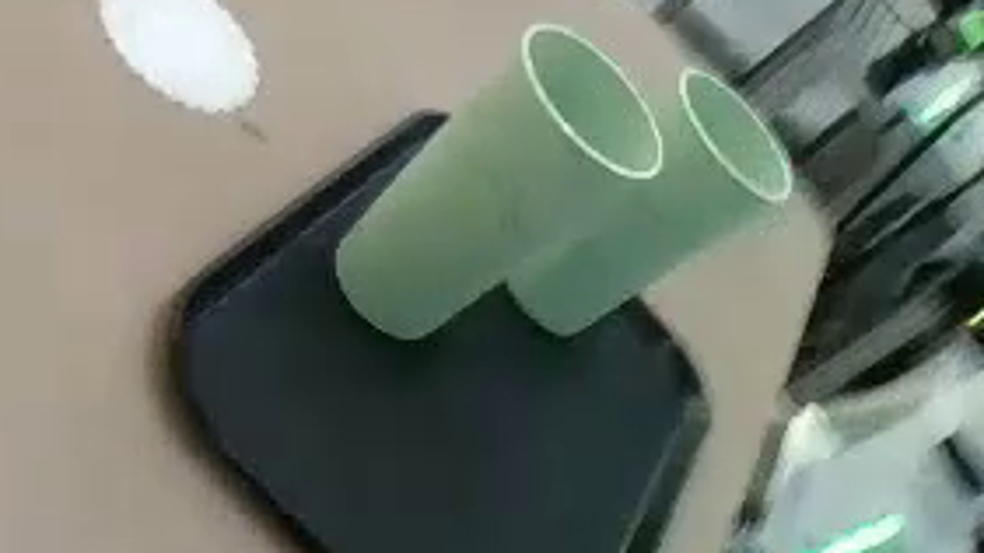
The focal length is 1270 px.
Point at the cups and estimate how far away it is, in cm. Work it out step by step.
Pixel: (499, 180)
Endpoints: (388, 330), (618, 75)
Apparent size = sqrt((618 - 388)^2 + (330 - 75)^2) = 343 px
Physical size ≈ 16.2 cm
Distance from the camera = focal length * physical size / apparent size = 1270 * 16.2 / 343 = 60.0 cm
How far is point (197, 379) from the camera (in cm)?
49.4
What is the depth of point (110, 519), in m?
0.444
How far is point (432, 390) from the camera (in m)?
0.607
